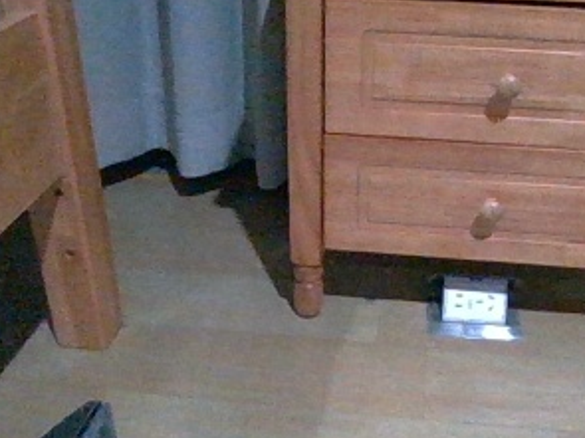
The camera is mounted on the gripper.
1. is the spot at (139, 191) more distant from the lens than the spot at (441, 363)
Yes
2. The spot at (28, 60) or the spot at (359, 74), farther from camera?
spot at (359, 74)
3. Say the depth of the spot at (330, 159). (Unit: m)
0.885
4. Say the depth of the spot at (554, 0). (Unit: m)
0.758
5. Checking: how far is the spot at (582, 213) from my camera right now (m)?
0.850
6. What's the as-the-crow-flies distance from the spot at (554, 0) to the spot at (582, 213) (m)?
0.233
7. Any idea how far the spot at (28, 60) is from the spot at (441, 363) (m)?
0.545
